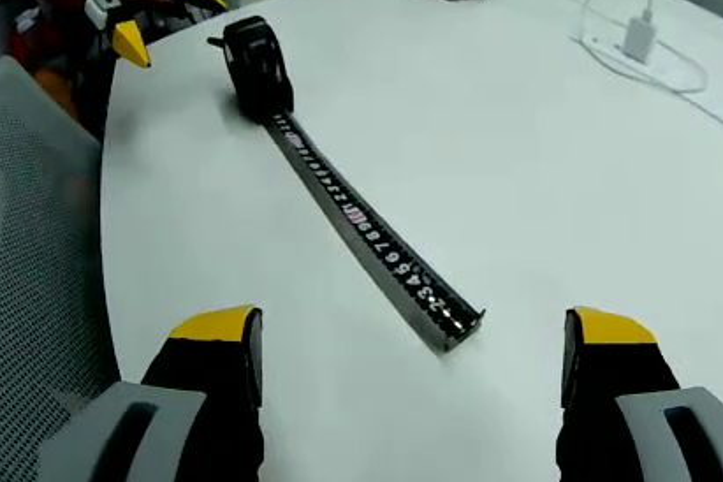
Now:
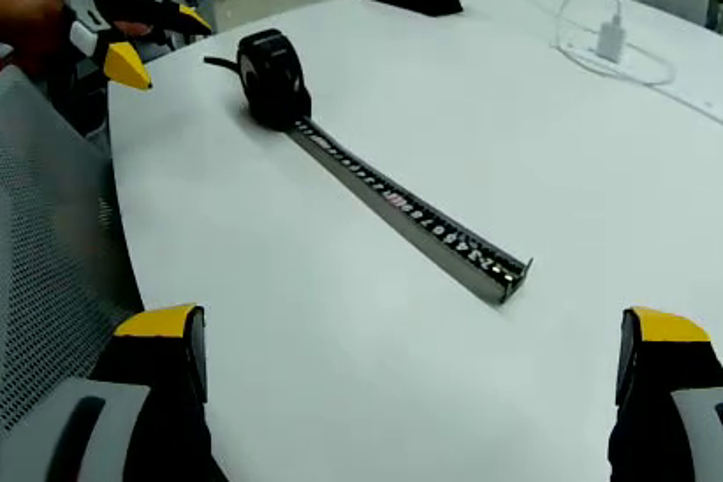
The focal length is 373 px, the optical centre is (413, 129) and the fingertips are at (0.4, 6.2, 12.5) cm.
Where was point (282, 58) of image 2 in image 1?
[260, 49]
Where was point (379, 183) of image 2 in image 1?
[342, 193]
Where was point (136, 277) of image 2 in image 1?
[103, 271]
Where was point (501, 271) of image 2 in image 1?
[451, 316]
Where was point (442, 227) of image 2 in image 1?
[397, 254]
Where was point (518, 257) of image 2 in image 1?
[471, 304]
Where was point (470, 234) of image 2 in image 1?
[425, 267]
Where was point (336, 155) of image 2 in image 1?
[306, 157]
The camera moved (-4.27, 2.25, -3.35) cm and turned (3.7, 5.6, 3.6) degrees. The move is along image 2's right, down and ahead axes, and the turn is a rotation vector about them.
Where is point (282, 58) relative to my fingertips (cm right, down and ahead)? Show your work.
In image 1: (260, 49)
Lens distortion: small
Without the rotation = (260, 49) rotated by (-3.7, -5.6, -3.6) degrees = (213, 82)
Parallax in x = 213 - 282 = -69 px
Pixels from centre = 213 - 413 = -200 px
Depth = (focal length × move right - pixels from centre × move ahead) / parallax = (373 × (-4.27) - (-200) × (-3.35)) / (-69) = (-1592.71 - 670) / (-69) = -2262.71 / (-69) = 32.8 cm
Right of the camera ≈ -12.2 cm
Down from the camera ≈ -6.6 cm
Offset = (right, down, depth) - fingertips = (-12.2, -6.6, 32.8) - (0.4, 6.2, 12.5) = (-12.6, -12.8, 20.3) cm
Between the fingers? no
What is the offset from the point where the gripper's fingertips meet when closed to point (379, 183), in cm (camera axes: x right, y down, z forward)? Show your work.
In image 1: (342, 193)
Lens distortion: small
Without the rotation = (342, 193) rotated by (-3.7, -5.6, -3.6) degrees = (307, 226)
Parallax in x = 307 - 379 = -72 px
Pixels from centre = 307 - 413 = -106 px
Depth = (focal length × move right - pixels from centre × move ahead) / parallax = (373 × (-4.27) - (-106) × (-3.35)) / (-72) = (-1592.71 - 355.1) / (-72) = -1947.81 / (-72) = 27.1 cm
Right of the camera = (x - centre x) × depth / focal length = (379 - 413) × 27.1 / 373 = -2.5 cm
Down from the camera = (y - centre y) × depth / focal length = (183 - 129) × 27.1 / 373 = 3.9 cm
Offset = (right, down, depth) - fingertips = (-2.5, 3.9, 27.1) - (0.4, 6.2, 12.5) = (-2.9, -2.3, 14.6) cm
Between the fingers? no
